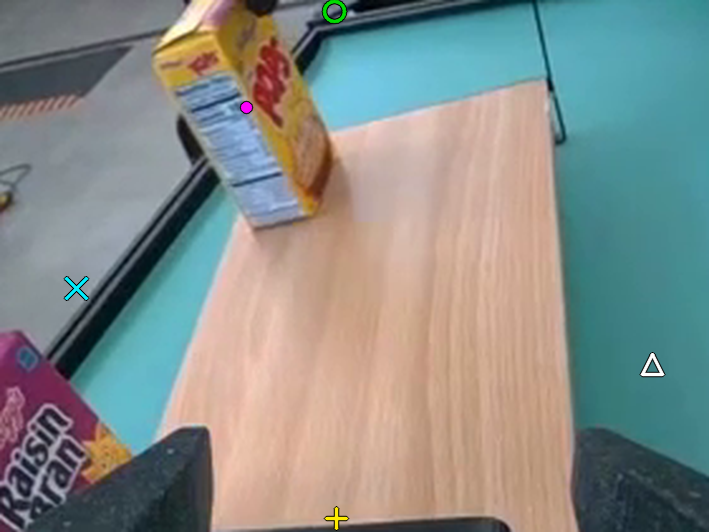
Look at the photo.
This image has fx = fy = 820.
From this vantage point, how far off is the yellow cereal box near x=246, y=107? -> Around 0.437 meters.
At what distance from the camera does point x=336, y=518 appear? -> Around 0.313 meters.
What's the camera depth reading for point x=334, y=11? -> Around 0.792 meters.
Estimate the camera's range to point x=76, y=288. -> Around 2.379 meters.
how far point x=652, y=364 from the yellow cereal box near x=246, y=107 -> Around 0.240 meters.
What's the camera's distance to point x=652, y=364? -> Around 0.371 meters.
